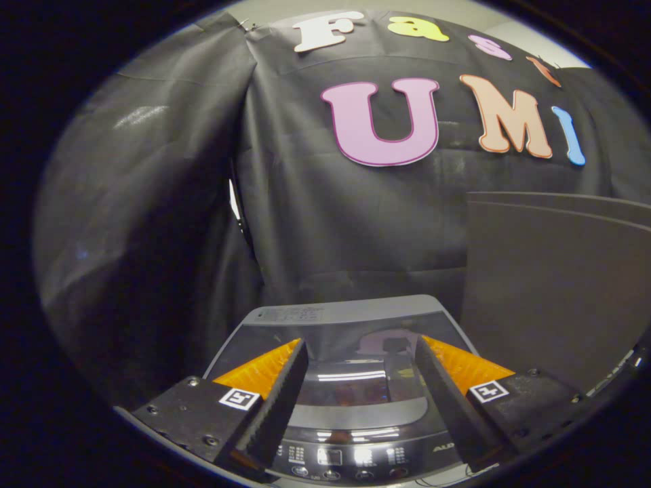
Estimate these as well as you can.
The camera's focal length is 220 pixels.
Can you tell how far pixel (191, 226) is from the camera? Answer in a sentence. It's about 0.362 m away.
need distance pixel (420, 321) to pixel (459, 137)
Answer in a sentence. It comes to 0.494 m.
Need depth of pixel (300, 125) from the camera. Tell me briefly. Roughly 0.509 m from the viewpoint.
